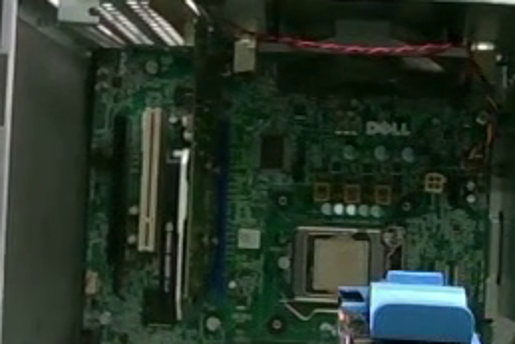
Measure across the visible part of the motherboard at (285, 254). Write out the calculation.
Real size ≈ 24.4 cm
Edges: (85, 243), (486, 266)
Size in pixels = sqrt((486 - 85)^2 + (266 - 243)^2) = 402 px
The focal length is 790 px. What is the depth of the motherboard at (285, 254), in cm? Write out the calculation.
Distance = focal length * real size / size in pixels = 790 * 24.4 / 402 = 48.0 cm
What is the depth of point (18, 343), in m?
0.394
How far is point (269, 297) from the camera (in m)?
0.475
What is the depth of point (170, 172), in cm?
41.1
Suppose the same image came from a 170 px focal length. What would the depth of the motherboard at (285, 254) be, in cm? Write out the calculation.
Distance = focal length * real size / size in pixels = 170 * 24.4 / 402 = 10.3 cm
